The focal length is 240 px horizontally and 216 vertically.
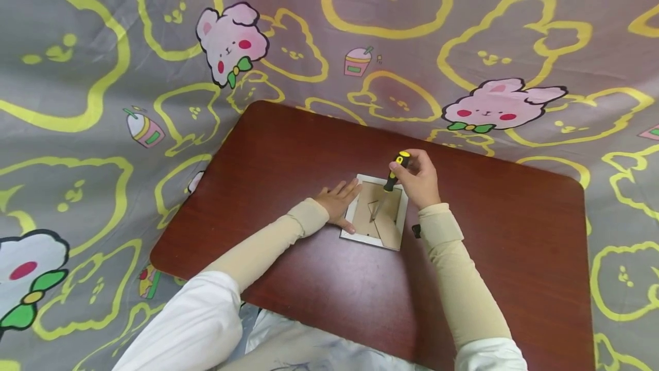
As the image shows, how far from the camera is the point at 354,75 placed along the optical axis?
0.551m

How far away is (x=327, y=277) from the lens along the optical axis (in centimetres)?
56.8

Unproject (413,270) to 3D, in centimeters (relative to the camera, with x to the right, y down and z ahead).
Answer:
(20.0, 22.4, 57.8)

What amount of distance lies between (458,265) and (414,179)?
6.82 inches

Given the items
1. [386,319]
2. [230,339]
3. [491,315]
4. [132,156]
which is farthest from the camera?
[386,319]

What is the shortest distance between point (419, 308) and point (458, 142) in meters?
0.488

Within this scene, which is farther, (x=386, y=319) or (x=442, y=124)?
(x=442, y=124)

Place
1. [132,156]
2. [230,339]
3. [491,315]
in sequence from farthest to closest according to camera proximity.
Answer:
[132,156] → [491,315] → [230,339]

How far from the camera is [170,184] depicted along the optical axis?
551 millimetres

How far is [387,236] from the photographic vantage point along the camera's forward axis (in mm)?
575

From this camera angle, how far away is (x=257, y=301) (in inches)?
21.79

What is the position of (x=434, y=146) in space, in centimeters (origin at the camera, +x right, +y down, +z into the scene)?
(30.6, -12.6, 71.2)

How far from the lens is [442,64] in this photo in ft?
1.458

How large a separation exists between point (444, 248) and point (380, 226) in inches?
7.51

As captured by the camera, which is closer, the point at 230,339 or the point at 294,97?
the point at 230,339

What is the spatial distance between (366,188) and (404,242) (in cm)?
17.4

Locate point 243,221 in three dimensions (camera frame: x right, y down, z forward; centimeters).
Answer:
(-22.0, 10.2, 62.0)

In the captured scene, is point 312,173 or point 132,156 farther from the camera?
point 312,173

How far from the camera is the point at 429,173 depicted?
0.443 m

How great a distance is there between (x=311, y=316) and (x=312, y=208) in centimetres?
26.8

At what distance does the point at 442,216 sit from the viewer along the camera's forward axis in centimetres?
41.7

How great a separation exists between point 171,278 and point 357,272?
493 millimetres

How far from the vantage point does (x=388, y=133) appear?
29.51 inches
